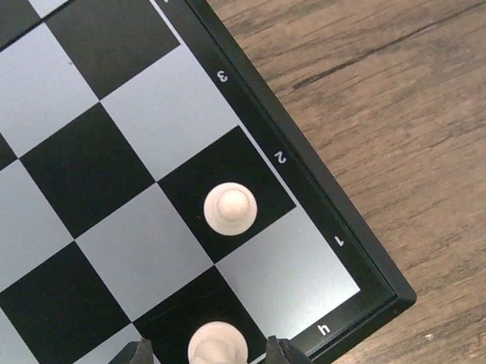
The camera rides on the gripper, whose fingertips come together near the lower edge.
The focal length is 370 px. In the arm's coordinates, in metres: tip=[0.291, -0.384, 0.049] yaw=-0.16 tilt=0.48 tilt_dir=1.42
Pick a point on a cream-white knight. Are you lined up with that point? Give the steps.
Cream-white knight: pixel (222, 363)
Going straight down, the gripper lands at: (210, 362)
Gap right in the image ≈ 0.003 m
Gap up in the image ≈ -0.001 m
Image right, in the arm's axes = (cos(yaw), sin(yaw)) = (cos(-0.16), sin(-0.16)) = (0.987, -0.159)
Image up, in the arm's axes = (-sin(yaw), cos(yaw)) = (0.159, 0.987)
Move = gap right × image right + gap up × image up = 0.003 × (0.987, -0.159) + (-0.001) × (0.159, 0.987) = (0.003, -0.001) m
New position = tip + move = (0.291, -0.384) + (0.003, -0.001) = (0.294, -0.385) m
Distance to move = √(0.003² + (-0.001)²) = 0.003 m
Lined up (within 0.02 m)? 0.003 < 0.02, so yes
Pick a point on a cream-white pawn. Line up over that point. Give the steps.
Cream-white pawn: pixel (228, 206)
Going straight down, the gripper lands at: (210, 362)
Gap right in the image ≈ 0.005 m
Gap up in the image ≈ 0.039 m
Image right, in the arm's axes = (cos(yaw), sin(yaw)) = (cos(-0.16), sin(-0.16)) = (0.987, -0.159)
Image up, in the arm's axes = (-sin(yaw), cos(yaw)) = (0.159, 0.987)
Move = gap right × image right + gap up × image up = 0.005 × (0.987, -0.159) + 0.039 × (0.159, 0.987) = (0.011, 0.038) m
New position = tip + move = (0.291, -0.384) + (0.011, 0.038) = (0.302, -0.346) m
Distance to move = √(0.011² + 0.038²) = 0.040 m
Lined up already (within 0.02 m)? 0.040 ≥ 0.02, so no
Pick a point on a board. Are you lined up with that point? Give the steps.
Board: pixel (43, 185)
Going straight down, the gripper lands at: (210, 362)
Gap right in the image ≈ -0.053 m
Gap up in the image ≈ 0.049 m
Image right, in the arm's axes = (cos(yaw), sin(yaw)) = (cos(-0.16), sin(-0.16)) = (0.987, -0.159)
Image up, in the arm's axes = (-sin(yaw), cos(yaw)) = (0.159, 0.987)
Move = gap right × image right + gap up × image up = -0.053 × (0.987, -0.159) + 0.049 × (0.159, 0.987) = (-0.045, 0.057) m
New position = tip + move = (0.291, -0.384) + (-0.045, 0.057) = (0.246, -0.327) m
Distance to move = √((-0.045)² + 0.057²) = 0.073 m
Lined up (within 0.02 m)? 0.073 ≥ 0.02, so no
